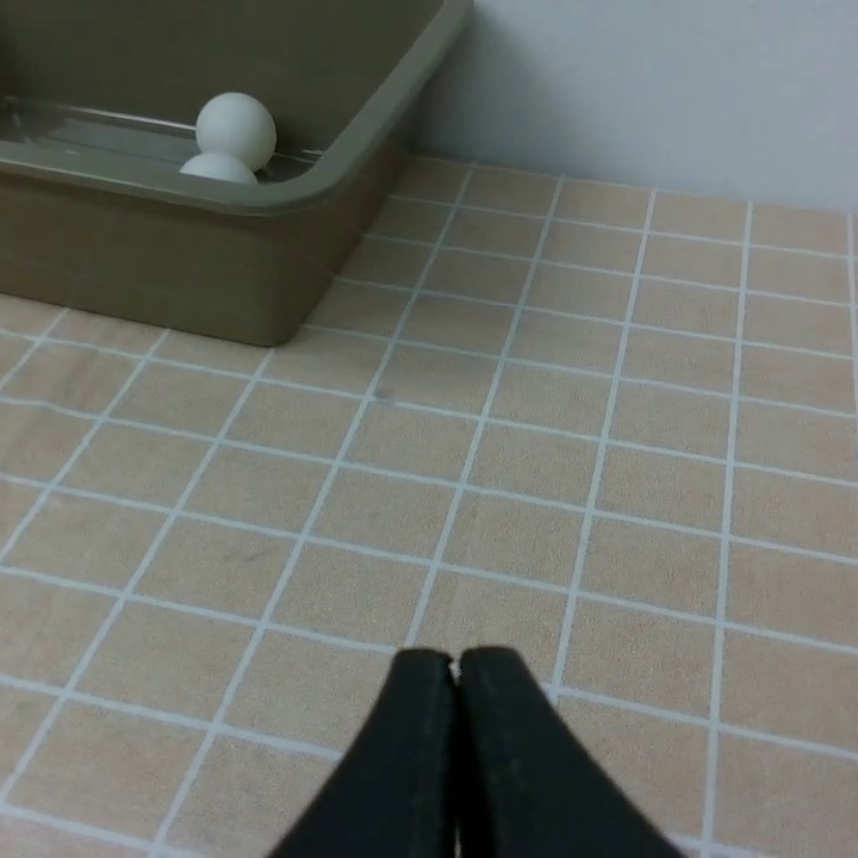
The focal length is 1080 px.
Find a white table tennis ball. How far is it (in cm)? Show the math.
Pixel: (235, 123)
Edges: (199, 114), (276, 142)
Size in pixels = sqrt((276 - 199)**2 + (142 - 114)**2) = 82 px
True size ~ 3.9 cm
Depth = focal length * true size / size in pixels = 1080 * 3.9 / 82 = 51.4 cm
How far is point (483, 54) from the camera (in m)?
0.552
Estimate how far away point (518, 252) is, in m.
0.524
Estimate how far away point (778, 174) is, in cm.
55.1
